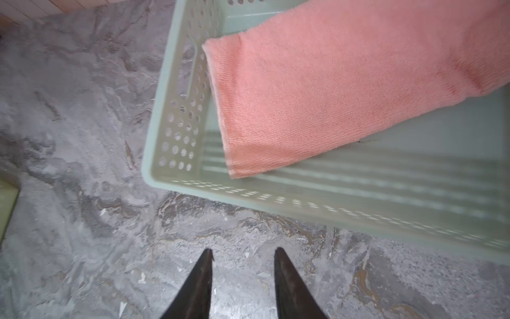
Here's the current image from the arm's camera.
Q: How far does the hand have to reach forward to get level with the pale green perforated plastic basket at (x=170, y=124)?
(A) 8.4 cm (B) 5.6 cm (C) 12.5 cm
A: C
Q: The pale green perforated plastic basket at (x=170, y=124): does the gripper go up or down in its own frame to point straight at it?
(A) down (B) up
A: B
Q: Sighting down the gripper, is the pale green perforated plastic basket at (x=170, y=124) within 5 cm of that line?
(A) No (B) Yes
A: A
